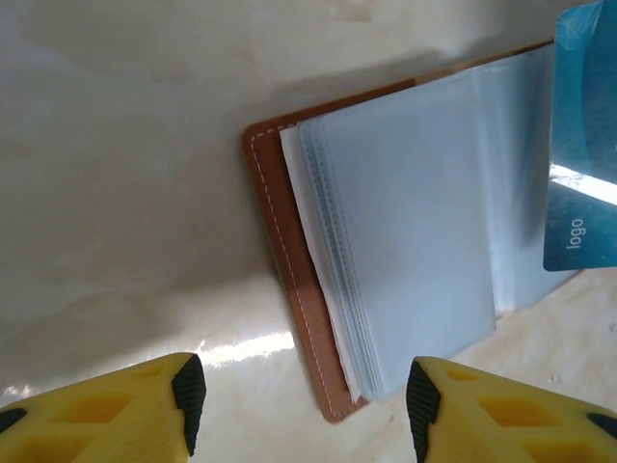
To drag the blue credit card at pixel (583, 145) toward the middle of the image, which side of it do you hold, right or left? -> Left
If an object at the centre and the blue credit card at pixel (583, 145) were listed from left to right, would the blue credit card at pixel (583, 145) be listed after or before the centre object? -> After
